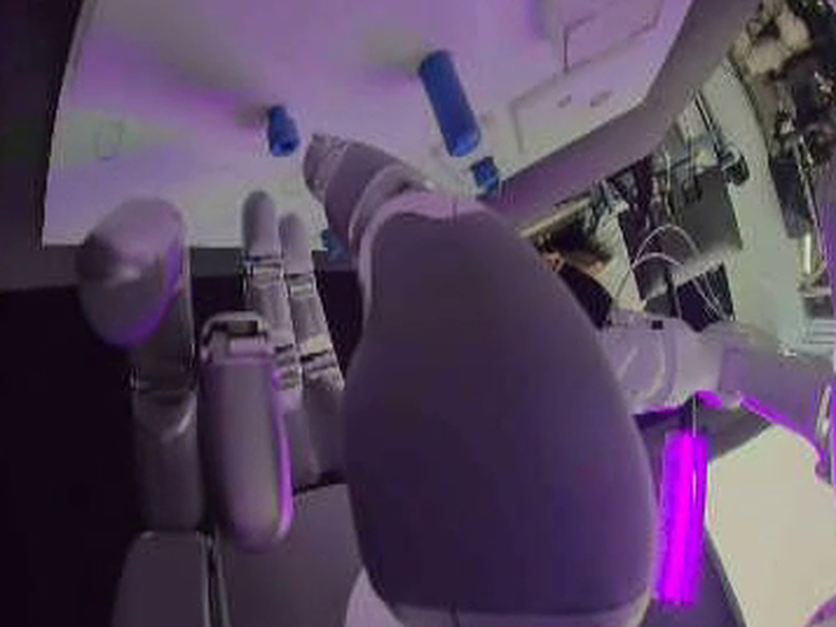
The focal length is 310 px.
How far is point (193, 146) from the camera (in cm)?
12.2
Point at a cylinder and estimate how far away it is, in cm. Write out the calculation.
Location: (460, 132)
Edge pixels: (432, 55), (467, 152)
Size in pixels = √((467 - 432)² + (152 - 55)²) = 103 px
Real size ≈ 4.0 cm
Depth = focal length · real size / size in pixels = 310 · 4.0 / 103 = 12.0 cm
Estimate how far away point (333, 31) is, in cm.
10.2
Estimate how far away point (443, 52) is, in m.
0.125
